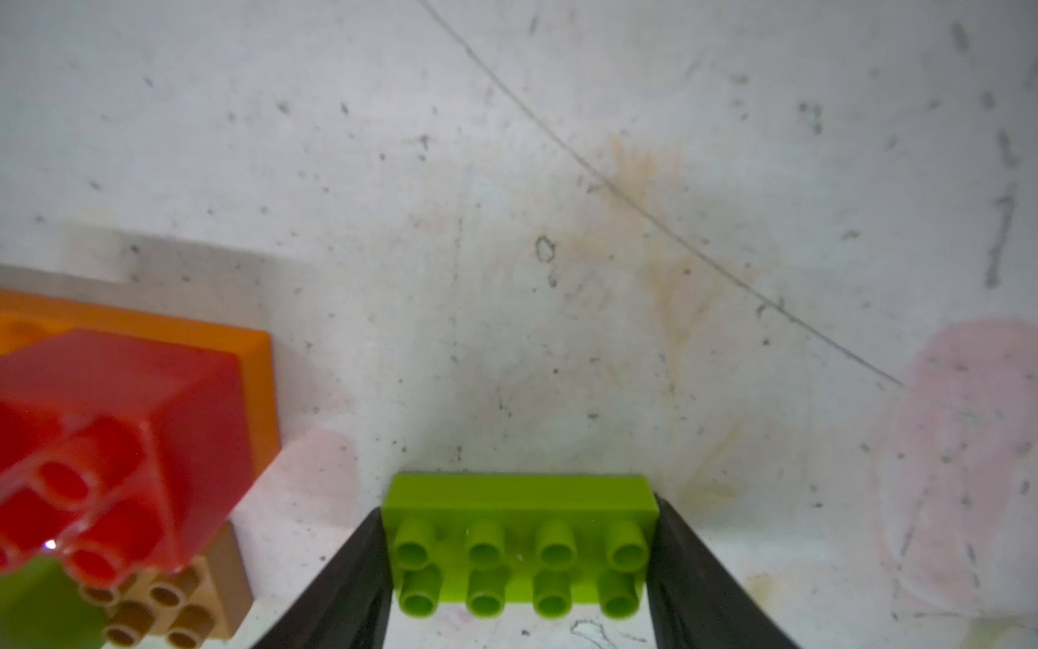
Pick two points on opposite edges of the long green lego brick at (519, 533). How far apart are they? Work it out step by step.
Real size ≈ 3.0 cm
Opposite edges: (519, 602), (520, 474)
Size in pixels = √((520 - 519)² + (602 - 474)²) = 128 px
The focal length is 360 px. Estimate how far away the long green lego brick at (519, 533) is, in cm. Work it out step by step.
Distance = focal length × real size / size in pixels = 360 × 3.0 / 128 = 8.4 cm
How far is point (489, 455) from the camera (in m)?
0.090
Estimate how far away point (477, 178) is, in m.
0.068
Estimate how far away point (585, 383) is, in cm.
8.3
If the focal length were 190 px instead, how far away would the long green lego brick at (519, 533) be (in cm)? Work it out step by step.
Distance = focal length × real size / size in pixels = 190 × 3.0 / 128 = 4.5 cm
